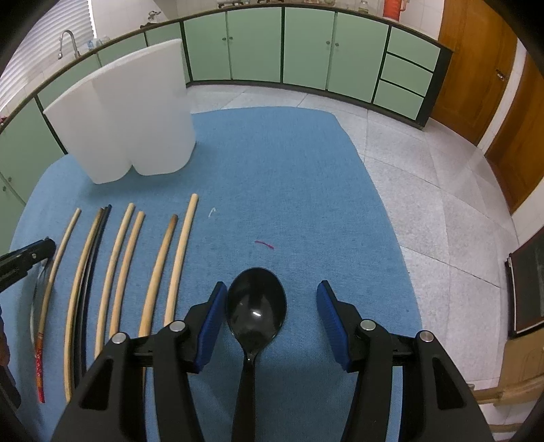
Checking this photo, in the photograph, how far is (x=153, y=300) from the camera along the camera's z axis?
121mm

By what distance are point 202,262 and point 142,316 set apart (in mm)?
59

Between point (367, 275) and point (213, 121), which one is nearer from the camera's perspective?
point (367, 275)

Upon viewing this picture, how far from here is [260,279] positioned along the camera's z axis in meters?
0.117

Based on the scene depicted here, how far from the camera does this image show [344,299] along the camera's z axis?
0.413ft

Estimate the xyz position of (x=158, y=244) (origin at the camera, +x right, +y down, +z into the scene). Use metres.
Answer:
(-0.089, 0.010, 0.145)

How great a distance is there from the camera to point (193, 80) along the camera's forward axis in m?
1.570

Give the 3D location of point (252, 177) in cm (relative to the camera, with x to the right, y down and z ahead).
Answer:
(-1.7, -4.7, 18.0)

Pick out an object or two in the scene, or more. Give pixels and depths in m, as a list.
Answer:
- tiled floor (442, 204): 0.831 m
- black plastic spoon (256, 311): 0.107 m

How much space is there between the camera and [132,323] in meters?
0.112

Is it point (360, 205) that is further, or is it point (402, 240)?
point (402, 240)

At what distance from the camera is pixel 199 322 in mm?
81

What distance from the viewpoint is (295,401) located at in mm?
92

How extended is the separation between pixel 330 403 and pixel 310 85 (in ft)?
5.835

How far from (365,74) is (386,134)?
19.25 inches

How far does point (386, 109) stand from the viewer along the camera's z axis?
122.9 centimetres

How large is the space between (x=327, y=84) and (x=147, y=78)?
163.3 centimetres

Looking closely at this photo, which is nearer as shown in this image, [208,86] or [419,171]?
[419,171]
